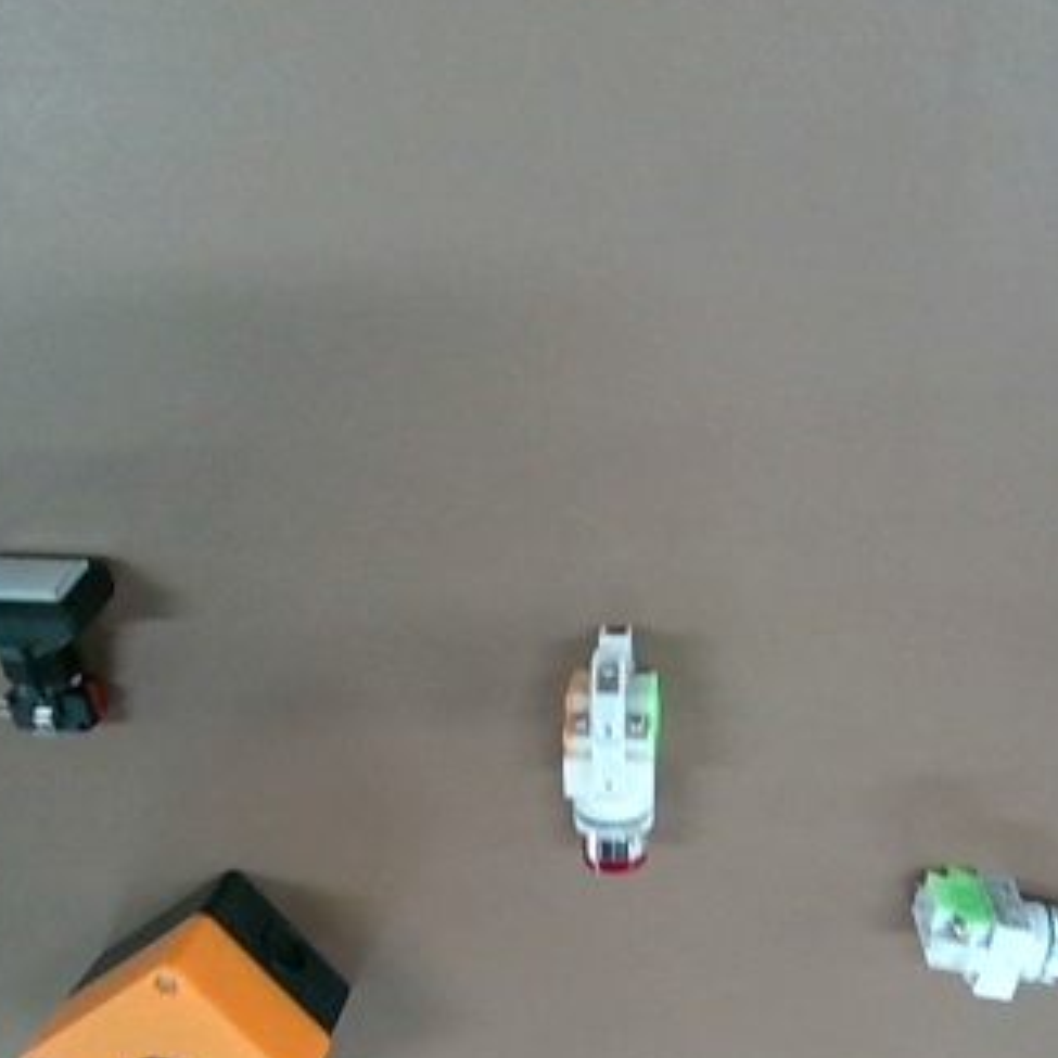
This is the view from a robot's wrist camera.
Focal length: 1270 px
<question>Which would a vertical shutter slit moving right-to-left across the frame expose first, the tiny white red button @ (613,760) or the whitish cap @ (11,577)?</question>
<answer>The tiny white red button</answer>
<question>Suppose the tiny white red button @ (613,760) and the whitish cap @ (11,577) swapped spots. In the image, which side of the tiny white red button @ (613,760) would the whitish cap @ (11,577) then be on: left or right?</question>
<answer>Right</answer>
